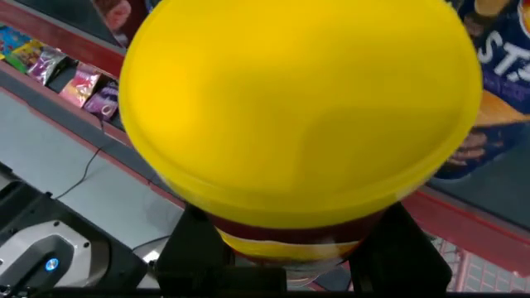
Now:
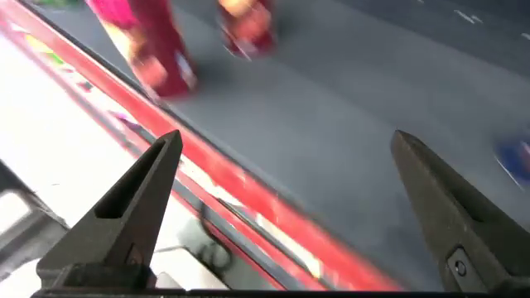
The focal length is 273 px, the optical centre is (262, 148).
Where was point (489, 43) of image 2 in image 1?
out of view
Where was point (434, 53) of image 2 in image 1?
out of view
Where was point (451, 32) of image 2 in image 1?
out of view
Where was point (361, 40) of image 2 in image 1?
out of view
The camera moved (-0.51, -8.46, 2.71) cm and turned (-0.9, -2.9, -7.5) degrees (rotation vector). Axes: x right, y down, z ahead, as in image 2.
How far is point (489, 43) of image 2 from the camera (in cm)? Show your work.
Match in image 1: out of view, so can't triangulate
Estimated depth ≈ 32.5 cm
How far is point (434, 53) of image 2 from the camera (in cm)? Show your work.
Match in image 1: out of view, so can't triangulate
Estimated depth ≈ 33.8 cm
